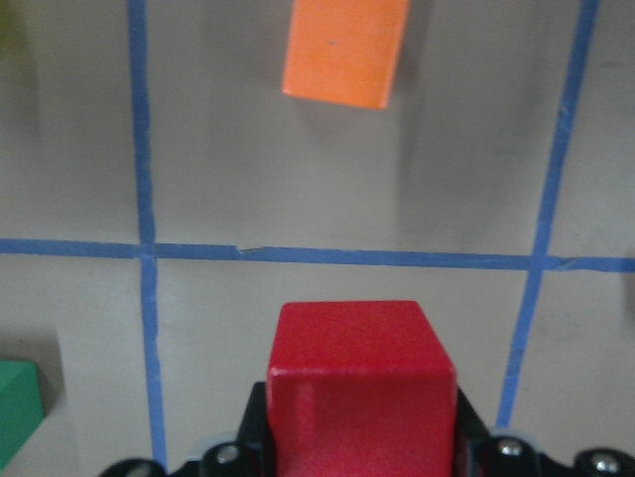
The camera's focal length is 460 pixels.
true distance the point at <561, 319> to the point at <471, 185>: 114 millimeters.
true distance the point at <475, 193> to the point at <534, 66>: 76 millimeters.
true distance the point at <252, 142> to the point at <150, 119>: 59 millimeters.
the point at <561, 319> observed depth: 306 millimeters.
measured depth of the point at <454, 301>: 300 millimeters.
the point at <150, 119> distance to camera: 262 millimeters.
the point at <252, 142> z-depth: 267 millimeters.
